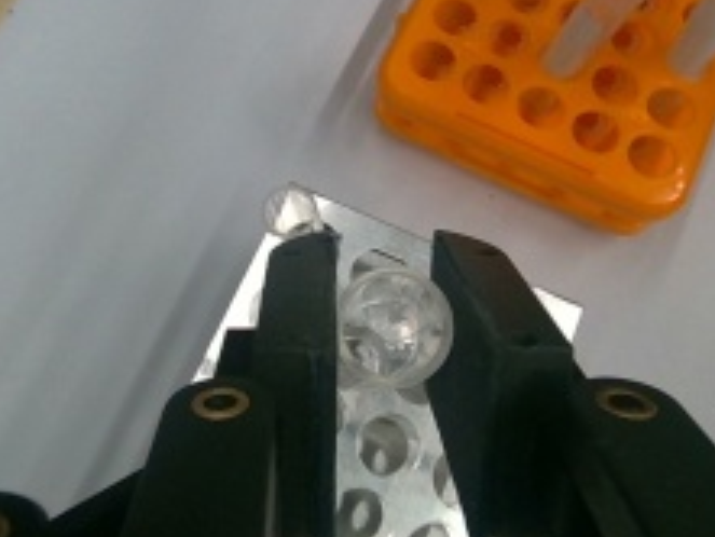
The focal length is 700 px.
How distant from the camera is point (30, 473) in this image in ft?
0.88

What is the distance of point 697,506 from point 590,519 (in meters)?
0.01

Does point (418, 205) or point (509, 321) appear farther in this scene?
point (418, 205)

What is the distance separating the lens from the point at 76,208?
29.8 centimetres

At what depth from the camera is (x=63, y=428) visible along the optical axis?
274 millimetres

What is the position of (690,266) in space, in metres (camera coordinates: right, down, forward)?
(0.142, -0.001, 0.307)

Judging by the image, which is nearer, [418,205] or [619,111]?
[619,111]

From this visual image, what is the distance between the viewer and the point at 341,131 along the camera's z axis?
31.5cm

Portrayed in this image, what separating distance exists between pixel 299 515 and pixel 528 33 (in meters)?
0.24

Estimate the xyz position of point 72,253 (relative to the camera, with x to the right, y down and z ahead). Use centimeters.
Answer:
(-12.2, -0.6, 29.3)

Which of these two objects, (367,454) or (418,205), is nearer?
(367,454)

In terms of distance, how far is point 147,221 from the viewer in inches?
11.76

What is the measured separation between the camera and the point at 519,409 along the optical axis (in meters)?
0.08

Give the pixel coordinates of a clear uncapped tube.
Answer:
[393,328]

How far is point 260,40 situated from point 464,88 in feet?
0.36

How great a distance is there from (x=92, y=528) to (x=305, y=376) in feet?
0.09

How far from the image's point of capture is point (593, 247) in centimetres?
30.7

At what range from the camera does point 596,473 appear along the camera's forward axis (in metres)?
0.07
